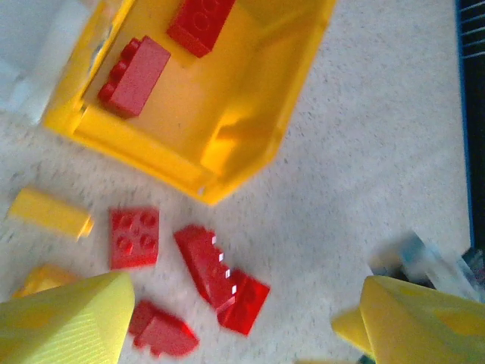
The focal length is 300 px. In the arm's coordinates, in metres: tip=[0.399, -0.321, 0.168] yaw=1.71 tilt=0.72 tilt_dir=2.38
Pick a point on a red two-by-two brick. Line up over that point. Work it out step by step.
Red two-by-two brick: at (134, 237)
Going straight down, the gripper lands at: (139, 223)
Offset right in the image ≈ -0.002 m
Offset up in the image ≈ -0.010 m
Image right, in the arm's axes = (cos(yaw), sin(yaw)) = (cos(1.71), sin(1.71)) = (-0.139, 0.990)
Image up, in the arm's axes = (-sin(yaw), cos(yaw)) = (-0.990, -0.139)
Move = offset right * image right + offset up * image up = -0.002 * (-0.139, 0.990) + (-0.010) * (-0.990, -0.139) = (0.010, -0.001) m
New position = tip + move = (0.399, -0.321) + (0.010, -0.001) = (0.409, -0.322) m
Length of the move = sqrt(0.010^2 + (-0.001)^2) = 0.010 m
Already lined up (within 0.02 m)? 0.010 < 0.02, so yes
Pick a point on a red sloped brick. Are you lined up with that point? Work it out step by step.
Red sloped brick: at (205, 262)
Going straight down, the gripper lands at: (139, 223)
Offset right in the image ≈ 0.046 m
Offset up in the image ≈ -0.033 m
Image right, in the arm's axes = (cos(yaw), sin(yaw)) = (cos(1.71), sin(1.71)) = (-0.139, 0.990)
Image up, in the arm's axes = (-sin(yaw), cos(yaw)) = (-0.990, -0.139)
Move = offset right * image right + offset up * image up = 0.046 * (-0.139, 0.990) + (-0.033) * (-0.990, -0.139) = (0.026, 0.050) m
New position = tip + move = (0.399, -0.321) + (0.026, 0.050) = (0.425, -0.271) m
Length of the move = sqrt(0.026^2 + 0.050^2) = 0.056 m
Lined up (within 0.02 m)? 0.056 >= 0.02, so no
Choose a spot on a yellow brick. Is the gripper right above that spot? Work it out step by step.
Yellow brick: at (49, 213)
Going straight down, the gripper lands at: (139, 223)
Offset right in the image ≈ -0.052 m
Offset up in the image ≈ 0.012 m
Image right, in the arm's axes = (cos(yaw), sin(yaw)) = (cos(1.71), sin(1.71)) = (-0.139, 0.990)
Image up, in the arm's axes = (-sin(yaw), cos(yaw)) = (-0.990, -0.139)
Move = offset right * image right + offset up * image up = -0.052 * (-0.139, 0.990) + 0.012 * (-0.990, -0.139) = (-0.005, -0.053) m
New position = tip + move = (0.399, -0.321) + (-0.005, -0.053) = (0.394, -0.374) m
Length of the move = sqrt((-0.005)^2 + (-0.053)^2) = 0.053 m
Lined up (within 0.02 m)? 0.053 >= 0.02, so no
